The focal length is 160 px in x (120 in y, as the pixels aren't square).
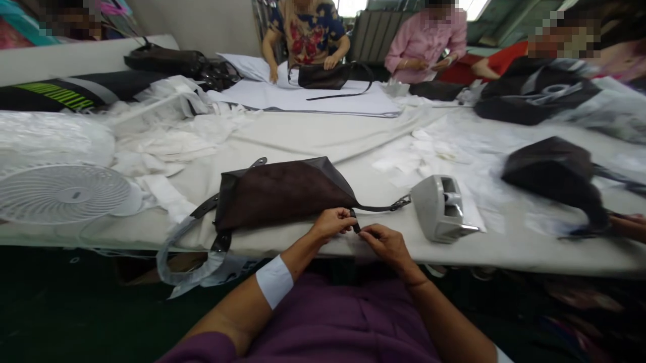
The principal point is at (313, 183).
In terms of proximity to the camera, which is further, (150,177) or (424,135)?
(424,135)

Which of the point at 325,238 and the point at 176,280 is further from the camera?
the point at 176,280

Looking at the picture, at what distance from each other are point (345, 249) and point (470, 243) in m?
0.317

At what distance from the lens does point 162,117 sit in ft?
2.331

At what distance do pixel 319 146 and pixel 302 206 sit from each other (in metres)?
0.408

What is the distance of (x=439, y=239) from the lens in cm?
39.1

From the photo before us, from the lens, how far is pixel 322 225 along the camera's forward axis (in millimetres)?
324

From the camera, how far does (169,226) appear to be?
40.3 centimetres

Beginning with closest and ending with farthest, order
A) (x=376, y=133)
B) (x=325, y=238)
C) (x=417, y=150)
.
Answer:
(x=325, y=238) < (x=417, y=150) < (x=376, y=133)

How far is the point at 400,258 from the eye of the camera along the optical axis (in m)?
0.287

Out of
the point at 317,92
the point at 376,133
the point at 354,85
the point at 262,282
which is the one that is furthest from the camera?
the point at 354,85

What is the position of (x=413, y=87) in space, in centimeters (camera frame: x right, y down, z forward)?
(66.6, -85.2, 105.1)

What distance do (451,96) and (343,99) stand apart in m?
0.769

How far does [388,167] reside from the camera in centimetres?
58.7

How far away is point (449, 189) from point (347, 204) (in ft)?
0.941

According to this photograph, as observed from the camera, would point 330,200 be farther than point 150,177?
No

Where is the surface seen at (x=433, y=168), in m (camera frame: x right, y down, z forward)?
(0.436, -0.073, 0.576)

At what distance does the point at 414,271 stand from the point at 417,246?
150 millimetres

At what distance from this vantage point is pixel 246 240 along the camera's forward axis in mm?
391

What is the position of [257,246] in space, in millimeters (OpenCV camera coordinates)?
(-138, 203, 386)

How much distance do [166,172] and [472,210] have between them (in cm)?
97.6

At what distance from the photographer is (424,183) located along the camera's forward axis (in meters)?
0.484

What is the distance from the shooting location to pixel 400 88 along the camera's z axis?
3.491 ft
